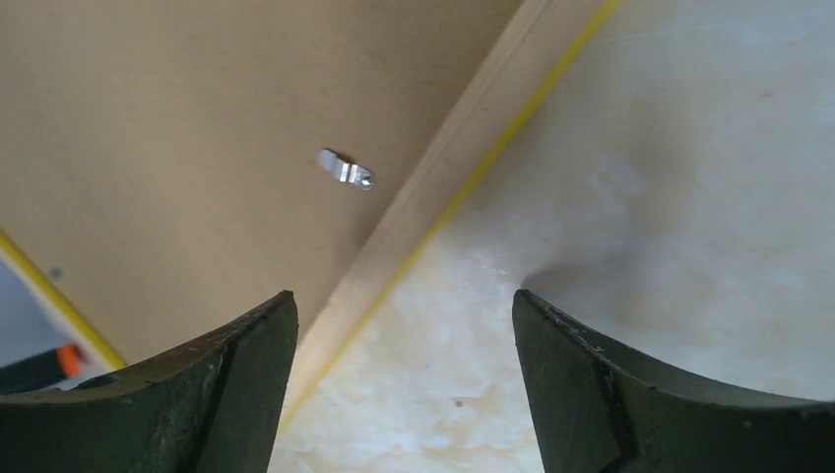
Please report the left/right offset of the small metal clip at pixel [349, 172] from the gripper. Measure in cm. 2.2 centimeters to the left to line up with the small metal clip at pixel [349, 172].
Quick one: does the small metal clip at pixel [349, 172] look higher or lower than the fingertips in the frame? In the frame, the small metal clip at pixel [349, 172] appears higher than the fingertips.
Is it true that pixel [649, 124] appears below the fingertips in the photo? No.
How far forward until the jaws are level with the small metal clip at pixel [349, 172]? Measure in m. 0.042 meters.
